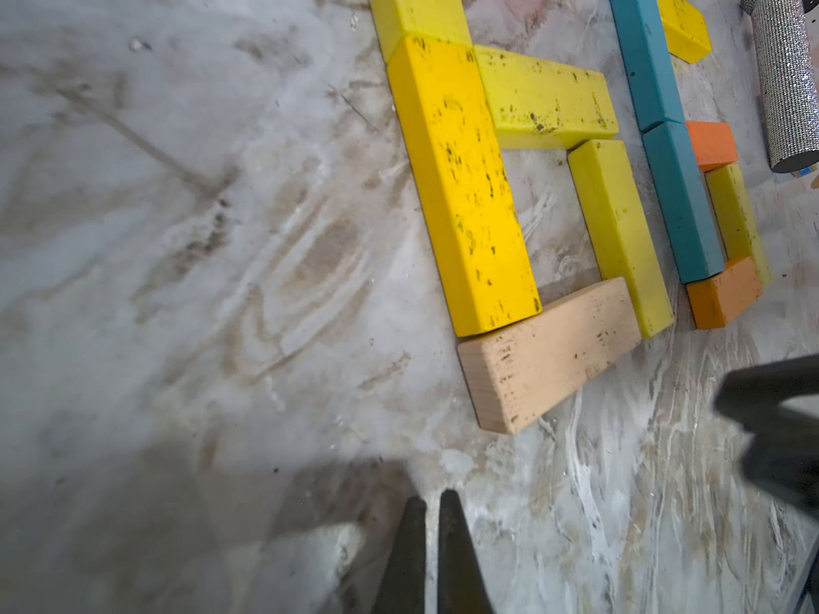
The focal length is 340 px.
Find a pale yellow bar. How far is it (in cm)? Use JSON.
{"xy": [545, 103], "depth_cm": 13.8}
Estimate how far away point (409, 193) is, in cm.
11.4
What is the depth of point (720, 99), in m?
0.313
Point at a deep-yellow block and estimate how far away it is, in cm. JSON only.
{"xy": [466, 185], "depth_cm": 10.8}
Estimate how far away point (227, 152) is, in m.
0.086
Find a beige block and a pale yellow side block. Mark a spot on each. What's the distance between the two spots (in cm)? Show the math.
Beige block: at (545, 356), depth: about 11.7 cm
Pale yellow side block: at (620, 234), depth: about 15.7 cm
Gap in the image plane: about 6.9 cm
Depth gap = 15.7 - 11.7 = 4.0 cm
Distance = sqrt(gap in the image plane^2 + depth gap^2) = sqrt(6.9^2 + 4.0^2) = 8.0 cm
